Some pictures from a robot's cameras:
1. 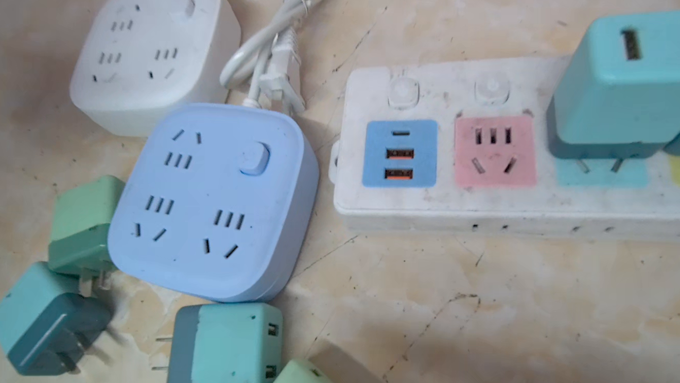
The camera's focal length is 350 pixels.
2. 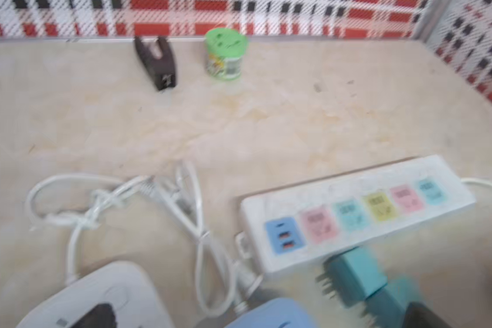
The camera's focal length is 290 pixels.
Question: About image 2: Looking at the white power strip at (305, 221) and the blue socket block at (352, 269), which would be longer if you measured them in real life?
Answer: the white power strip

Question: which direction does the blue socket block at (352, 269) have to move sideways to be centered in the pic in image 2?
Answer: left

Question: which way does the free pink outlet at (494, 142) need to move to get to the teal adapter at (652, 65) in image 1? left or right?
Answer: right

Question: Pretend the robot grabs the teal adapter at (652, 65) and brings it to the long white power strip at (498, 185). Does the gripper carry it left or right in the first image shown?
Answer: left

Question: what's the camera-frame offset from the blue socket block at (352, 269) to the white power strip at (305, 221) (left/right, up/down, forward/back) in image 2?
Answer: left 0.042 m, up 0.039 m, forward 0.020 m

